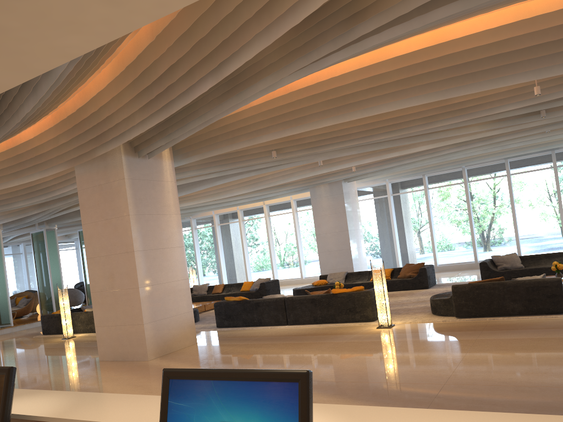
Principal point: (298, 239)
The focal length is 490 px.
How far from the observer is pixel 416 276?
42.4 feet

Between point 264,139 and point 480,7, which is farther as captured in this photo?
point 264,139

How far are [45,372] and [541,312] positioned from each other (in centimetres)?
828

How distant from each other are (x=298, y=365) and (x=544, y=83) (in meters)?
6.13

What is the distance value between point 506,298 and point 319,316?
11.3 feet

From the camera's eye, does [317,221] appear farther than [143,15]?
Yes

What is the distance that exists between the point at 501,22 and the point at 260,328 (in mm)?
6933

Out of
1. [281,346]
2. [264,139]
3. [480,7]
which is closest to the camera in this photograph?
[480,7]

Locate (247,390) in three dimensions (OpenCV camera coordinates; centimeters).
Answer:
(-14, 43, 138)

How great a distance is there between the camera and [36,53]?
214cm

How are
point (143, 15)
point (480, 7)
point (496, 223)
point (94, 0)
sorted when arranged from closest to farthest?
point (94, 0)
point (143, 15)
point (480, 7)
point (496, 223)

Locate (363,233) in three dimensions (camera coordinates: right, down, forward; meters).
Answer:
(2.53, -0.23, 18.89)

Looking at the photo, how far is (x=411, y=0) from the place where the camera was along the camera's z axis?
166 inches

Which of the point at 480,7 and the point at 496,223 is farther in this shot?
the point at 496,223

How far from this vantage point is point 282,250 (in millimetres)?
20733

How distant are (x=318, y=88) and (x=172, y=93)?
2.33 m

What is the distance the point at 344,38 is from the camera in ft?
15.6

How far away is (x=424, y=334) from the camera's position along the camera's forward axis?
24.4ft

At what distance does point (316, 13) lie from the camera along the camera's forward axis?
476 centimetres

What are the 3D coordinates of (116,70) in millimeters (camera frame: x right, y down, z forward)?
(-2188, -2032, 5857)

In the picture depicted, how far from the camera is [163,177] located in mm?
9087

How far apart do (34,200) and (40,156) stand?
147 inches

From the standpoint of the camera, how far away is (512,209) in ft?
52.8
